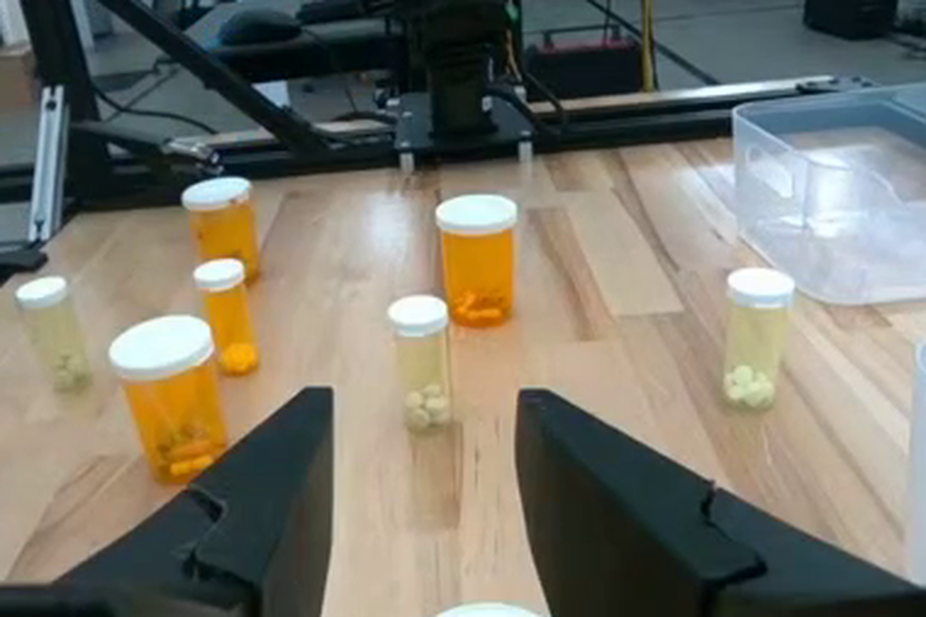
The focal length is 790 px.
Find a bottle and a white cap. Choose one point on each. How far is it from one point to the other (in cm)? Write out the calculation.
Bottle: pixel (417, 315), depth ≈ 35.1 cm
White cap: pixel (162, 347), depth ≈ 34.2 cm
Gap in the image plane ≈ 11.2 cm
Depth gap = 35.1 - 34.2 = 0.9 cm
Total distance = sqrt(gap in the image plane^2 + depth gap^2) = sqrt(11.2^2 + 0.9^2) = 11.2 cm
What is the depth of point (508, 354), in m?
0.43
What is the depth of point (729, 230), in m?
0.54
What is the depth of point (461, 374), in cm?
41.7
